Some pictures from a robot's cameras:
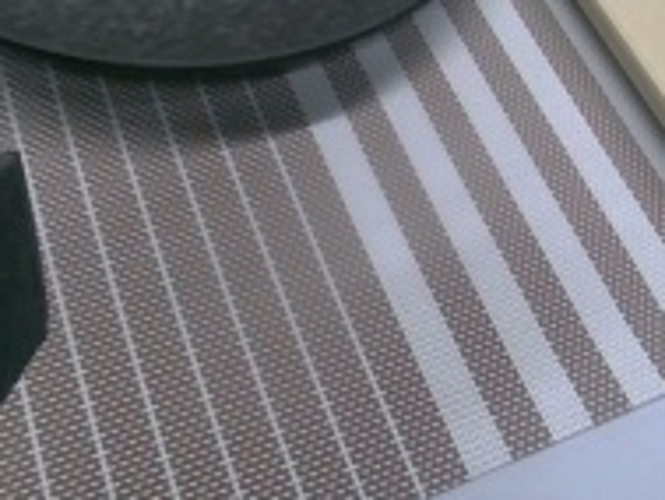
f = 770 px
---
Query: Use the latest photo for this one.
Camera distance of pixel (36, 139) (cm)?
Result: Depth: 20.5 cm.
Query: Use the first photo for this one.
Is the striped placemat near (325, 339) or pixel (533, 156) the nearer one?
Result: Should be the striped placemat near (325, 339).
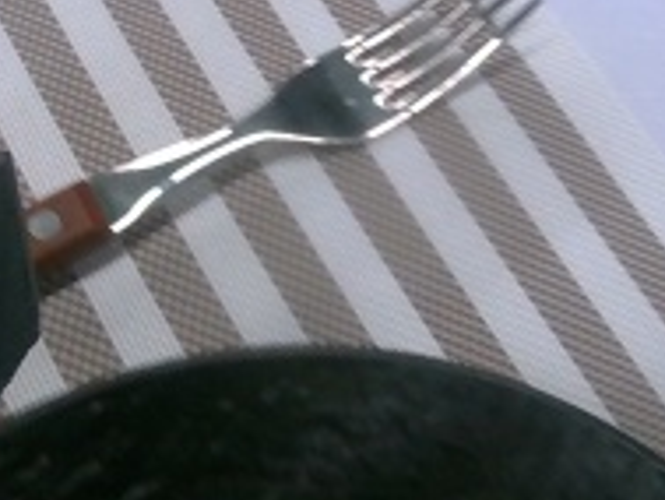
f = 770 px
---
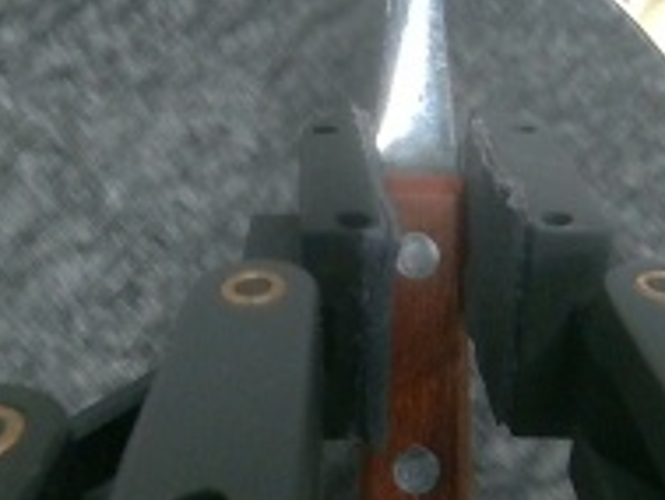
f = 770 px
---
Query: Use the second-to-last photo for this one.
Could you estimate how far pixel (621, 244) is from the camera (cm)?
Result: That's 16.8 cm.
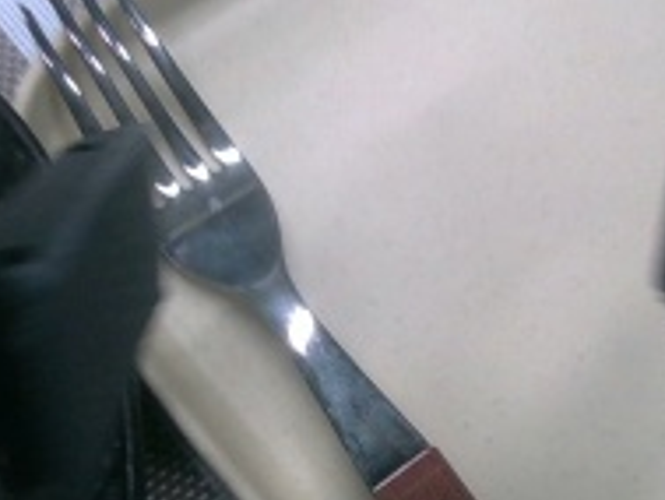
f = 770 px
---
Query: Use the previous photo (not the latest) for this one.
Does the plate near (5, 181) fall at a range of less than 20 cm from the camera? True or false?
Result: true
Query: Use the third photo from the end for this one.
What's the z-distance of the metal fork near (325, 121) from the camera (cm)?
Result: Roughly 17.2 cm from the viewpoint.
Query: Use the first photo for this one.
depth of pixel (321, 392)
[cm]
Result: Looks like 18.1 cm.
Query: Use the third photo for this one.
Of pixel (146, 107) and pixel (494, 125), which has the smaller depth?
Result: Pixel (494, 125) is closest.
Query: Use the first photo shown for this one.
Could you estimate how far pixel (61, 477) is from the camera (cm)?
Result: Depth: 16.9 cm.
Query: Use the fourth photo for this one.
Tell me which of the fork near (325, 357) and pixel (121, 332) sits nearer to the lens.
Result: Going with pixel (121, 332).
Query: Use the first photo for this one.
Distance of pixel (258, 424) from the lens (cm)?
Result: Roughly 17.7 cm.
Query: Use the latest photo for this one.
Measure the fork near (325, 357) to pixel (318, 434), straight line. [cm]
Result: roughly 1.4 cm
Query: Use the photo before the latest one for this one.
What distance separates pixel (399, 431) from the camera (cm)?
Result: Estimated at 10.0 cm.
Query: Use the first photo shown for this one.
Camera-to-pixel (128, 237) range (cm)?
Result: About 19.5 cm from the camera.
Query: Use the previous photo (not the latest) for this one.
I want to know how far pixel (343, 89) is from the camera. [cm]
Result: 16.0 cm.
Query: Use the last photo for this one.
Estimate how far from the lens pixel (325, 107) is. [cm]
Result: Somewhere near 16.0 cm.
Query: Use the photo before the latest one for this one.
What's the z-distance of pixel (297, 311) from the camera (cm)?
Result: Roughly 7.7 cm from the viewpoint.
